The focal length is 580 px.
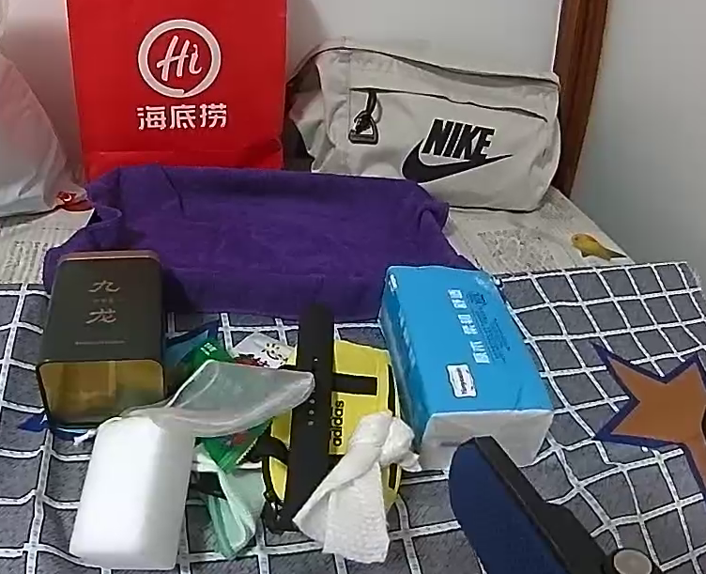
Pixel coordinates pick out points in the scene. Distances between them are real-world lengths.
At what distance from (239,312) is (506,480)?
0.381 m

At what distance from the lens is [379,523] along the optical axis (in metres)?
0.250

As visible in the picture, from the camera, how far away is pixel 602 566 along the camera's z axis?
0.241 ft

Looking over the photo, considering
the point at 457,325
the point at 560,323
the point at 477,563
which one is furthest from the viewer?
the point at 560,323

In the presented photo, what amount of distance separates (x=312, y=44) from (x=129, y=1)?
275 mm

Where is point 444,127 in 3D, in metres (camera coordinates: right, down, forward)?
(0.111, -0.180, 0.644)

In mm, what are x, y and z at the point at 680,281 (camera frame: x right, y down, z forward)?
(386, -4, 594)

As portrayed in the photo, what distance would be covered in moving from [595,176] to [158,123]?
0.676 m

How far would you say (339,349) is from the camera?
0.333m

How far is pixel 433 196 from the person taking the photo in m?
0.668

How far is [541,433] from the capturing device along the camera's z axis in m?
0.358

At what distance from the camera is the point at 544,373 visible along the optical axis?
1.503ft

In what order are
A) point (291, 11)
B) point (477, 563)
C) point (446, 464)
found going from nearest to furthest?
1. point (477, 563)
2. point (446, 464)
3. point (291, 11)

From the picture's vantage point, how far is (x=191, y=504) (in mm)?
307

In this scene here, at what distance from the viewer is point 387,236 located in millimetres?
596

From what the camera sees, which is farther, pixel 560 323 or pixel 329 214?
pixel 329 214

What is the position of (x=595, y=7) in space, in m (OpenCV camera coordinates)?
(0.402, -0.416, 0.767)

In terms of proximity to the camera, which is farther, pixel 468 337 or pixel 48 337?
pixel 468 337

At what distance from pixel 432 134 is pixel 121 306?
420mm

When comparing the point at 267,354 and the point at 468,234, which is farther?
the point at 468,234

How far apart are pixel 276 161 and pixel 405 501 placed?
1.398ft

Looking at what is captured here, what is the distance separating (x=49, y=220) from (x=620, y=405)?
0.574 metres

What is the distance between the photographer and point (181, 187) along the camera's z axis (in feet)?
1.956
